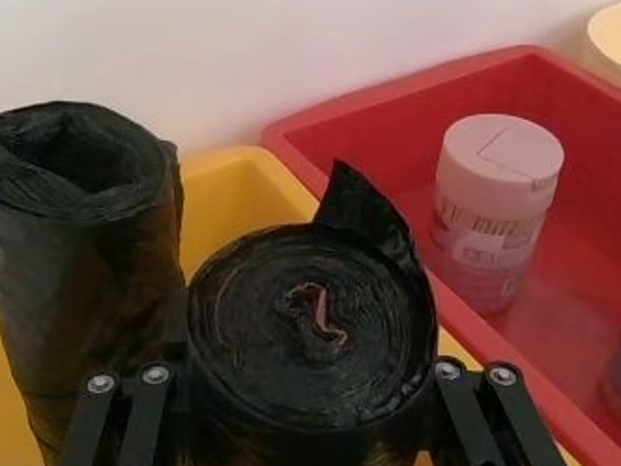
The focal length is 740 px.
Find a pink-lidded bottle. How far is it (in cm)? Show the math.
Position in the image: (498, 158)
Edge pixels: (435, 198), (542, 225)
Size in the image = √((542 − 435)² + (225 − 198)²) = 110 px
Actual size ≈ 4.5 cm
Distance from the camera = focal length × actual size / size in the image = 740 × 4.5 / 110 = 30.3 cm
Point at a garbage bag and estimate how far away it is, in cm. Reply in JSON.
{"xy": [75, 189], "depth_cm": 15.7}
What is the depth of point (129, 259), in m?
0.16
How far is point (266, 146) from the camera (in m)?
0.33
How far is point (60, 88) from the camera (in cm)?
29.8
